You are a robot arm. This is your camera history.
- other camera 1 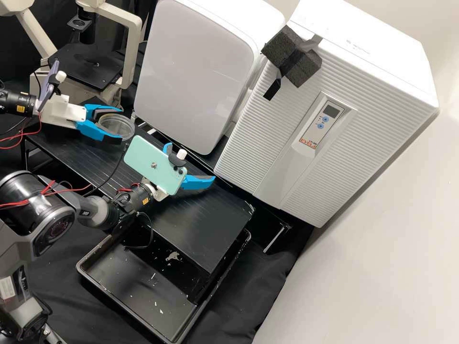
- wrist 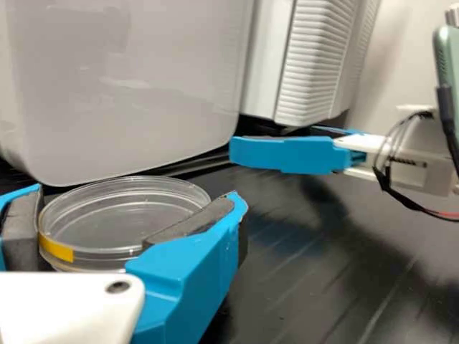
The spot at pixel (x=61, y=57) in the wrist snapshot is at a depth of 233 millimetres.
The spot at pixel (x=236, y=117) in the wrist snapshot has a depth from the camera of 423 millimetres.
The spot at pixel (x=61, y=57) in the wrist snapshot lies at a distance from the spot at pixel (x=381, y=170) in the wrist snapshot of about 258 millimetres.
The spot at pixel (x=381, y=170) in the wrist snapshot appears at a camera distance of 261 millimetres.
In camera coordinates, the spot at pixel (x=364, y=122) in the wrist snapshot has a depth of 650 millimetres.
